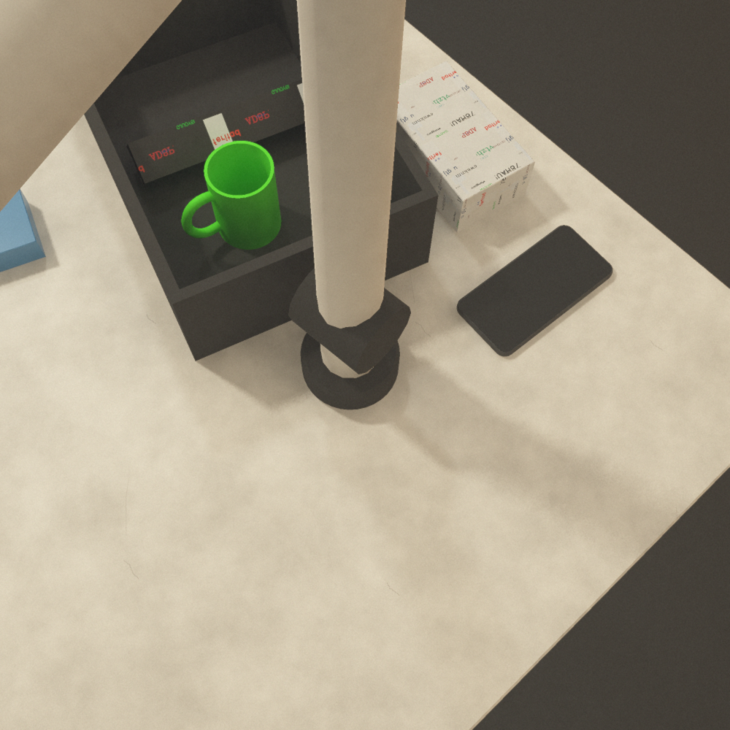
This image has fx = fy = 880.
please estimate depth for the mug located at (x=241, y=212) The mug located at (x=241, y=212) sits about 85.6 cm away.
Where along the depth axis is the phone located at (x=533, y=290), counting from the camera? Maybe 89.6 cm.
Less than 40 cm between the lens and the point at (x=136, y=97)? No.
